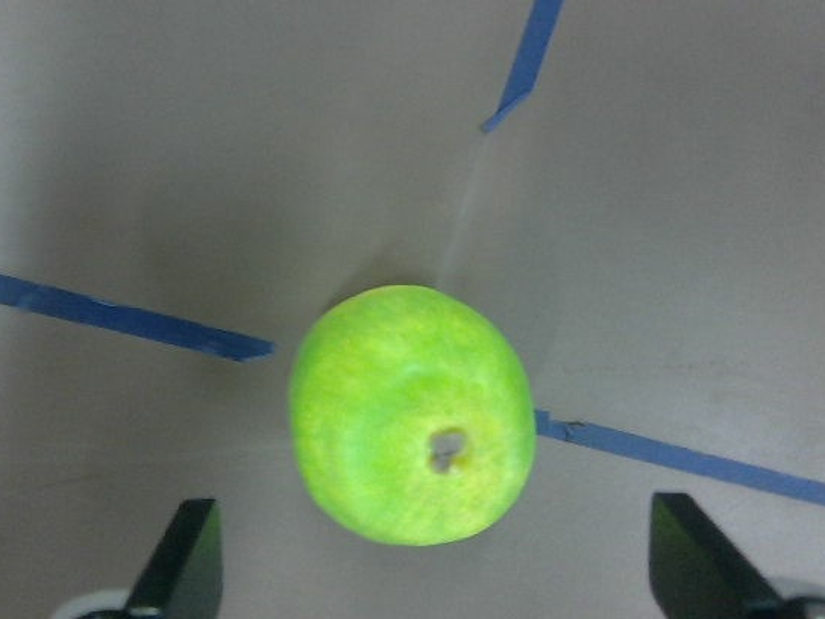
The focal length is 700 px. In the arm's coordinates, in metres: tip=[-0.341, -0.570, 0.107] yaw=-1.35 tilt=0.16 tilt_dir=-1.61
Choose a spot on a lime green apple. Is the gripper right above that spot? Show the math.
Lime green apple: at (413, 430)
Where the gripper would land: (398, 437)
Gap right in the picture ≈ 0.004 m
Gap up in the picture ≈ 0.001 m
Picture right, in the arm's axes = (cos(yaw), sin(yaw)) = (cos(-1.35), sin(-1.35)) = (0.219, -0.976)
Picture up, in the arm's axes = (-sin(yaw), cos(yaw)) = (0.976, 0.219)
Move = gap right · picture right + gap up · picture up = 0.004 · (0.219, -0.976) + 0.001 · (0.976, 0.219) = (0.002, -0.004) m
Target = tip + move = (-0.341, -0.570) + (0.002, -0.004) = (-0.339, -0.574) m
Distance to move = √(0.002² + (-0.004)²) = 0.004 m
Lined up (within 0.02 m)? 0.004 < 0.02, so yes
